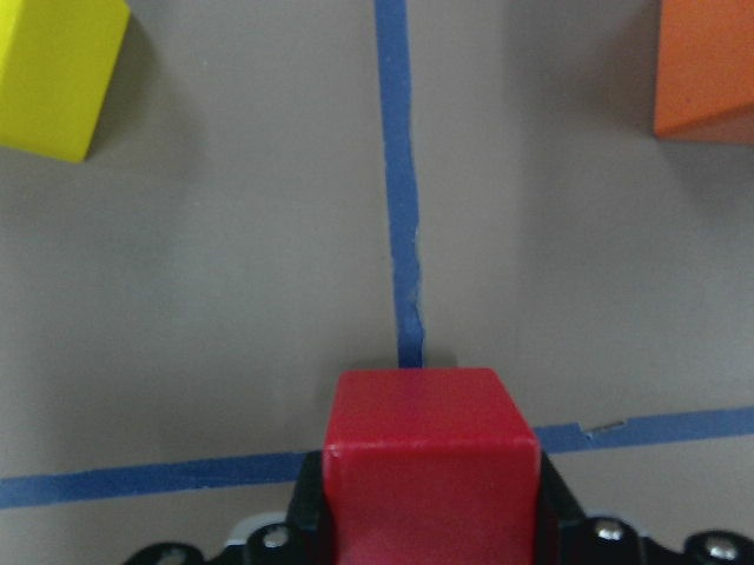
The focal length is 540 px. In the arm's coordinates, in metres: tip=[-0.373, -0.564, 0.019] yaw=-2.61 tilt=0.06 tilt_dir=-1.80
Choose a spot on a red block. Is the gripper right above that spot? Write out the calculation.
Red block: at (431, 453)
Spot straight below the gripper: (422, 479)
Gap right in the image ≈ -0.001 m
Gap up in the image ≈ 0.020 m
Image right, in the arm's axes = (cos(yaw), sin(yaw)) = (cos(-2.61), sin(-2.61)) = (-0.862, -0.507)
Image up, in the arm's axes = (-sin(yaw), cos(yaw)) = (0.507, -0.862)
Move = gap right × image right + gap up × image up = -0.001 × (-0.862, -0.507) + 0.020 × (0.507, -0.862) = (0.011, -0.017) m
Target = tip + move = (-0.373, -0.564) + (0.011, -0.017) = (-0.362, -0.581) m
Distance to move = √(0.011² + (-0.017)²) = 0.02025 m
Lined up (within 0.02 m)? 0.02025 ≥ 0.02, so no
